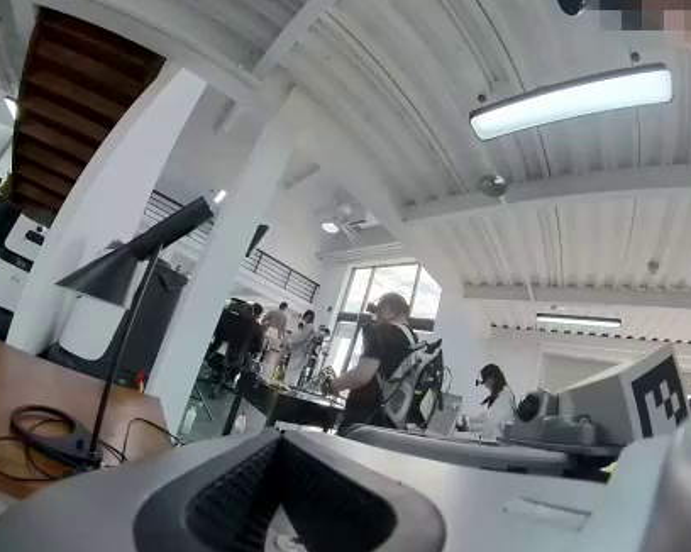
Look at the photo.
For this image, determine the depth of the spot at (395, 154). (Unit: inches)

Relative to the camera, the spot at (395, 154) sits at a depth of 88.1in.

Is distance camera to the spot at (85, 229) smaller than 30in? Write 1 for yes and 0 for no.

0

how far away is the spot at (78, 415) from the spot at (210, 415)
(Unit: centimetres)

The spot at (78, 415) lies at a distance from the spot at (210, 415) of about 168.4cm.

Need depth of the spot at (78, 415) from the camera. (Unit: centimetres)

From where the picture was taken, the spot at (78, 415) is about 33.0cm away.

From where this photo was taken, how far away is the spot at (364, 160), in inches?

Along the camera's viewing axis, the spot at (364, 160) is 91.3in out.

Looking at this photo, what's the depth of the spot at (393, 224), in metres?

The z-distance from the camera to the spot at (393, 224) is 2.726m.

